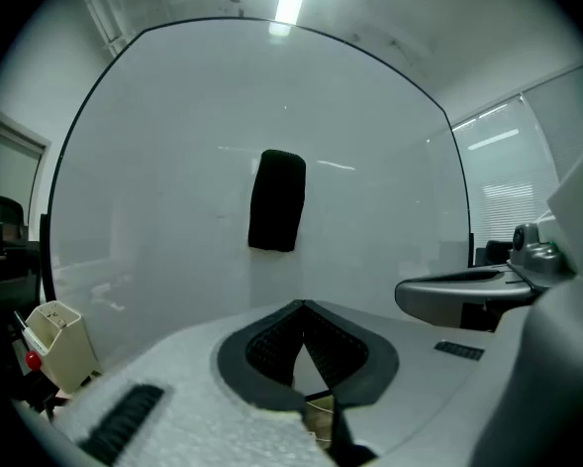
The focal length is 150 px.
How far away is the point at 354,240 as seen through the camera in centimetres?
20.6

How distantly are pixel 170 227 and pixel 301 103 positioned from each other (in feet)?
0.840

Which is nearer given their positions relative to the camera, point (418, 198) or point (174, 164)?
point (174, 164)

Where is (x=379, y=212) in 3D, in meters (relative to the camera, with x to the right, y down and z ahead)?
(0.144, -0.034, 0.220)

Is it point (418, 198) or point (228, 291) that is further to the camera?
point (418, 198)

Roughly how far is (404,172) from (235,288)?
1.173 feet

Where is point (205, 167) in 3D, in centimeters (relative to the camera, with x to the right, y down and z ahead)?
(-10.5, -7.9, 16.0)

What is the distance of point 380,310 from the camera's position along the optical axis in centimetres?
21.8

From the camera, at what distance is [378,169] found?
0.223 meters

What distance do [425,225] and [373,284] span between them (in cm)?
19.1

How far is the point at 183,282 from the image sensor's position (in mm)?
152

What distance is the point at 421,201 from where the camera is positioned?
0.834ft

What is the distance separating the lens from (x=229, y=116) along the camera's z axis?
16.5 centimetres

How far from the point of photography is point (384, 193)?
0.736 ft

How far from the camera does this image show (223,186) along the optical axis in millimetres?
165

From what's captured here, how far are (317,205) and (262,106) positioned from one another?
0.168m

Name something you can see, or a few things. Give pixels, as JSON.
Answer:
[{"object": "ceiling strip light", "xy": [290, 0]}]
